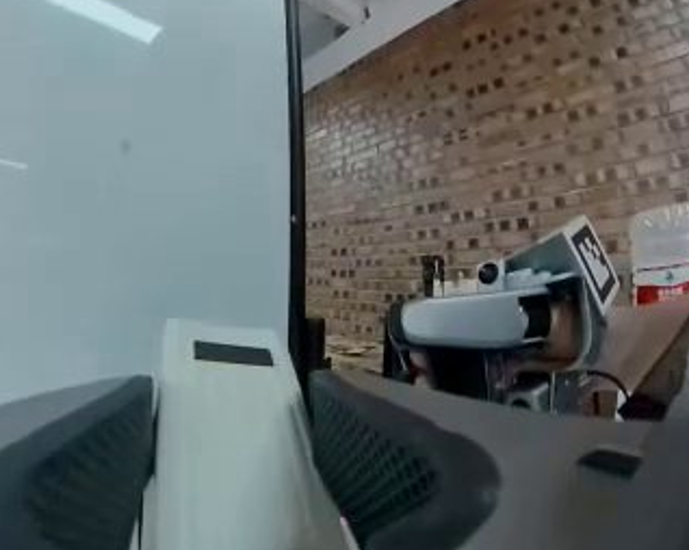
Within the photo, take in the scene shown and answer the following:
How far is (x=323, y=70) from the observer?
2.263m

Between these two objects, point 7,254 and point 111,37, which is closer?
point 7,254

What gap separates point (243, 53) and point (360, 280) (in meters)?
1.847

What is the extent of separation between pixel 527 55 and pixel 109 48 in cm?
179.0

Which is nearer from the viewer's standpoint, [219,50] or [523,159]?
[219,50]

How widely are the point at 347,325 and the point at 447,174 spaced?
42.32 inches

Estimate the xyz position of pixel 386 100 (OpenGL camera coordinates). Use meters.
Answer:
(0.311, 1.055, -1.893)

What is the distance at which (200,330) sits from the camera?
0.113 m

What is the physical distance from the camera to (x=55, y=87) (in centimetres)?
13.4

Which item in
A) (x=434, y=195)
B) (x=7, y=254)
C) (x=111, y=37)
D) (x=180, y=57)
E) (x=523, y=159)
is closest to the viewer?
(x=7, y=254)

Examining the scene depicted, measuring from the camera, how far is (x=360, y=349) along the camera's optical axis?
1.828 m

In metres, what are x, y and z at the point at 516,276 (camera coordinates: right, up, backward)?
(0.137, -0.004, -0.265)

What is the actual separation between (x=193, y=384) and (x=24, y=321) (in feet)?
0.467

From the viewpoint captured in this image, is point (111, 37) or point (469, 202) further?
point (469, 202)

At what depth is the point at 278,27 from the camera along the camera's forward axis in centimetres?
29.2

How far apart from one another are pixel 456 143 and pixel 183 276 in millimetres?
1707

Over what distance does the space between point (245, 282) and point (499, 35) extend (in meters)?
1.859

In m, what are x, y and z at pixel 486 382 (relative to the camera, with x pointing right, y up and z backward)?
(0.093, -0.070, -0.217)

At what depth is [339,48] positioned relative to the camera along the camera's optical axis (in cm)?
213.3

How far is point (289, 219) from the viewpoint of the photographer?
306 millimetres

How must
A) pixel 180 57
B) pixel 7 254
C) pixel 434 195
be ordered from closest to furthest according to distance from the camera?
pixel 7 254 → pixel 180 57 → pixel 434 195

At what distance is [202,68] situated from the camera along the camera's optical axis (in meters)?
0.226

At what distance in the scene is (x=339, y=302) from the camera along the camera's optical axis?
219.4cm
